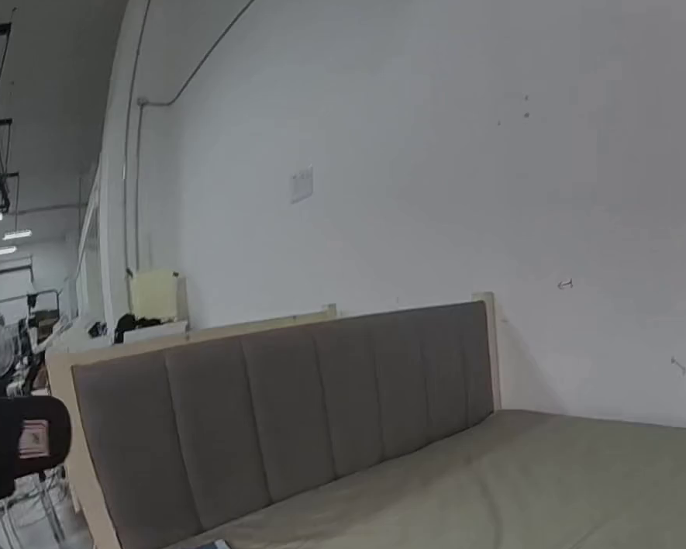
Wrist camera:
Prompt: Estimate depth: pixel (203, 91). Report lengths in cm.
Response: Its depth is about 364.8 cm.

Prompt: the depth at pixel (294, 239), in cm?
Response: It's roughly 234.4 cm from the lens.

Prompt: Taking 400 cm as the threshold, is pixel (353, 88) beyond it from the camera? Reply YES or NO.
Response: NO

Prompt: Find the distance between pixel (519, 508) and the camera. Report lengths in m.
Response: 0.628 m from the camera.

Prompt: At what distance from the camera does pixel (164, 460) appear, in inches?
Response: The depth is 28.7 in.

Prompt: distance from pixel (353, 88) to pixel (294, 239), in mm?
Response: That's roughly 809 mm.

